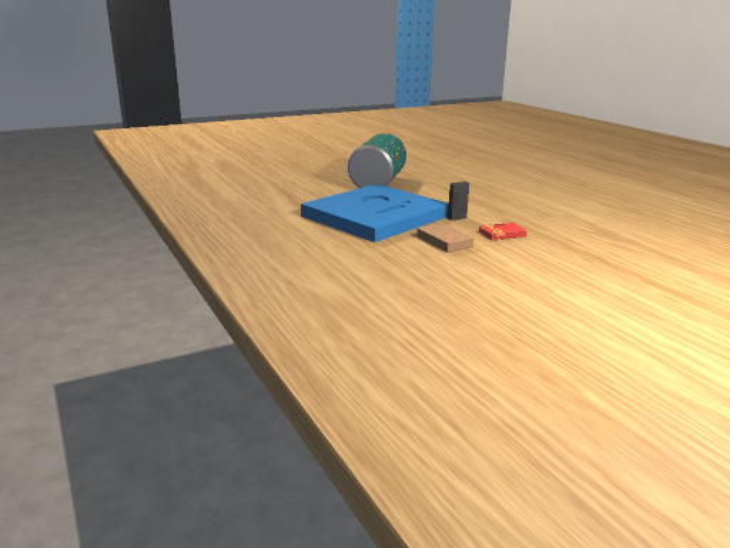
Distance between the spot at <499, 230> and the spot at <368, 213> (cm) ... 17.3
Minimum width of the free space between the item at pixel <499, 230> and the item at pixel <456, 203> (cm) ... 5.6
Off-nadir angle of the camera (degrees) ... 67
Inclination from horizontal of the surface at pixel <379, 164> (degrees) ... 89
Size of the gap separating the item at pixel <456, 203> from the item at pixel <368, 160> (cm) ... 14.3
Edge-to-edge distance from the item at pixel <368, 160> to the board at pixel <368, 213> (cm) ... 1.2
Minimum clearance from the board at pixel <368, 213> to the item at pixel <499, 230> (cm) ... 6.9
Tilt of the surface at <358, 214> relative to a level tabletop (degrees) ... 1
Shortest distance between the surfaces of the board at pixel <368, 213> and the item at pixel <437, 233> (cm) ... 2.3
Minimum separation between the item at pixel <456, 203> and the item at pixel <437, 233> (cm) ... 5.0
